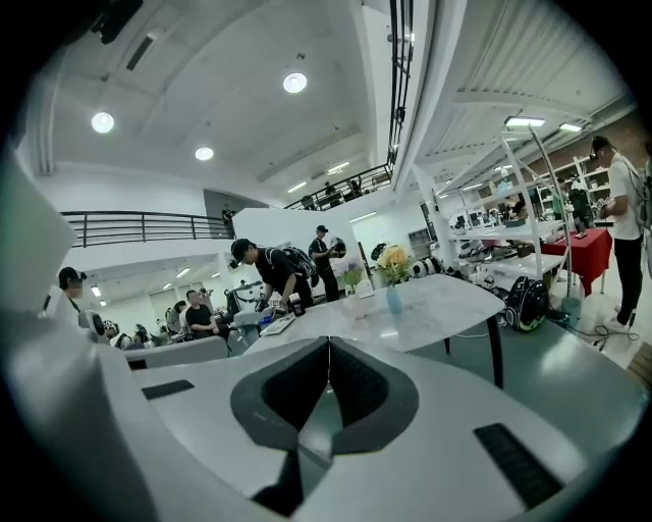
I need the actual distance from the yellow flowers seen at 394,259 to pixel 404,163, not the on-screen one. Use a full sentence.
Pixel 404,163 lies at a distance from the yellow flowers seen at 394,259 of about 365 cm.
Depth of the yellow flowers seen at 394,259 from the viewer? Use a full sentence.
Relative to the camera, the yellow flowers seen at 394,259 sits at a depth of 57 cm.
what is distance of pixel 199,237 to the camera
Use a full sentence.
In this image, the depth of pixel 199,237 is roughly 403 cm.
